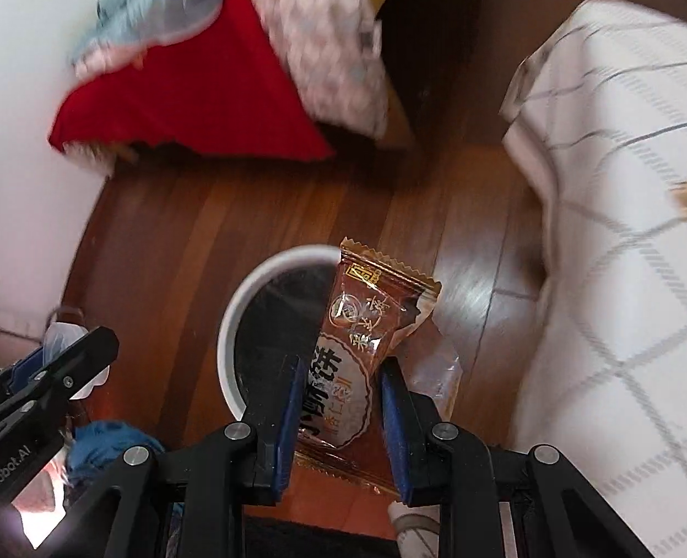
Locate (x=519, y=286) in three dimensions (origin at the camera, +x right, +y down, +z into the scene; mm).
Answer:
(314, 13, 552)

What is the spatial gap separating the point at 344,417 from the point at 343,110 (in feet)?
1.735

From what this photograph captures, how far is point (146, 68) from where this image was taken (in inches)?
22.13

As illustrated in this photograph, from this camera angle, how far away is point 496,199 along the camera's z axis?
613mm

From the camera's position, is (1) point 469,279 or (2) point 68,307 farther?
(2) point 68,307

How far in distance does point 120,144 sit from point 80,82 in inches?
21.75

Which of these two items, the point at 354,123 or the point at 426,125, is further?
the point at 426,125

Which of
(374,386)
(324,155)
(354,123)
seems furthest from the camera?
(324,155)

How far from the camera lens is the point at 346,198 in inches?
29.99

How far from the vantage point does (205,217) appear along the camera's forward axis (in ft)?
3.171

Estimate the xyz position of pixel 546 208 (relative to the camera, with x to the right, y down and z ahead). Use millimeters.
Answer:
(229, -79, 328)

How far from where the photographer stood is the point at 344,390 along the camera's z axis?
0.377ft

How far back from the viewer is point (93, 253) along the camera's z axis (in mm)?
1301

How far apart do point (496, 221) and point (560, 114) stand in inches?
13.98

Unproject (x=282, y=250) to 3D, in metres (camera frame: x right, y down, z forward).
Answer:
(-0.143, -0.066, 0.796)

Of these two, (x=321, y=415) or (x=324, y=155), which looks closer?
(x=321, y=415)

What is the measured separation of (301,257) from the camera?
421 millimetres

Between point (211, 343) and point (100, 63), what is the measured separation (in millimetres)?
810

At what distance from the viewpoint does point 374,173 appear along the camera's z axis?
750 millimetres

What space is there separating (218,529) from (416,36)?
1.160 m

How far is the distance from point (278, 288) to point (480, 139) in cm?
54.6

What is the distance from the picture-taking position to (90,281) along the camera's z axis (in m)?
1.243

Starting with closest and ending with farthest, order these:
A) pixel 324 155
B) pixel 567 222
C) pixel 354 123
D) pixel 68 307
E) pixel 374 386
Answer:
pixel 374 386, pixel 567 222, pixel 354 123, pixel 324 155, pixel 68 307
